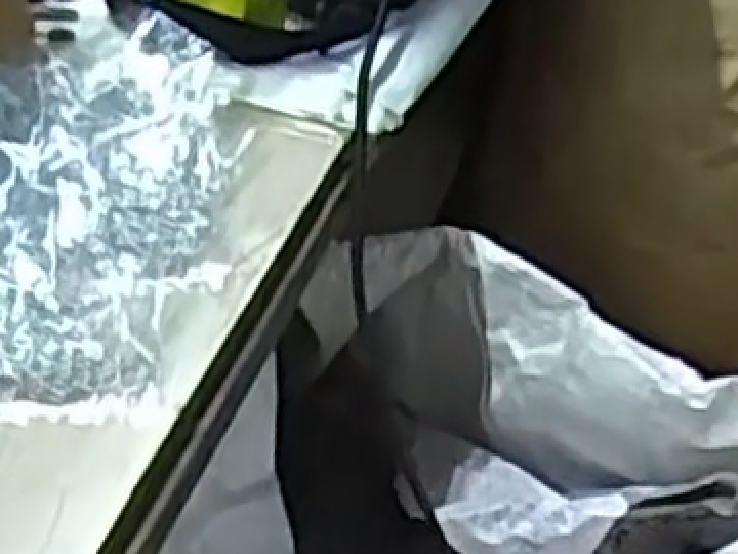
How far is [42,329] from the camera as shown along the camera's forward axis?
1.789 feet

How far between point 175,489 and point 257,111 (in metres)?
0.218

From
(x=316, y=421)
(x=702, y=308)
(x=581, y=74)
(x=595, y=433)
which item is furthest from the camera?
(x=702, y=308)

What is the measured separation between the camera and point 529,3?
1.490 meters

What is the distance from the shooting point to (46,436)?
51.5 cm

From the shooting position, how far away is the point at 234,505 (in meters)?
0.723

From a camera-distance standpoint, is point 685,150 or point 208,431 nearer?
point 208,431

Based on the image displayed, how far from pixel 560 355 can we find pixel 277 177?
0.617ft

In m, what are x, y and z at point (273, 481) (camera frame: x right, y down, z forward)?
(-0.050, 0.109, 0.742)

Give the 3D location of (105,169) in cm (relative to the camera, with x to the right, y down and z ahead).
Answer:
(-11.4, -4.7, 61.4)

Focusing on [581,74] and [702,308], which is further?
[702,308]

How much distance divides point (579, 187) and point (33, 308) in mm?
1082

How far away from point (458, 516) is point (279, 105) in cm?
22.2

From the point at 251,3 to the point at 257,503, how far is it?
0.259 meters

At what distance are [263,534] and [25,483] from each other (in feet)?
0.823

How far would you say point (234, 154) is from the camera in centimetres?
63.3

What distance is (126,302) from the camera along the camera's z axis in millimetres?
560

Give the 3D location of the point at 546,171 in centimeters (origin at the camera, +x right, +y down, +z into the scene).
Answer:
(20.1, -12.0, 154.4)

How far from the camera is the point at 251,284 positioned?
581 millimetres

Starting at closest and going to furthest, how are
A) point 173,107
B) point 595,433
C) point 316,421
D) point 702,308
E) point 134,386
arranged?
point 134,386 < point 173,107 < point 595,433 < point 316,421 < point 702,308

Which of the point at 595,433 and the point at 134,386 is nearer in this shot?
the point at 134,386

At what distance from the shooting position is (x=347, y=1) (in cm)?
72.8

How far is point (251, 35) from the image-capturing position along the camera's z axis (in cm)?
68.8
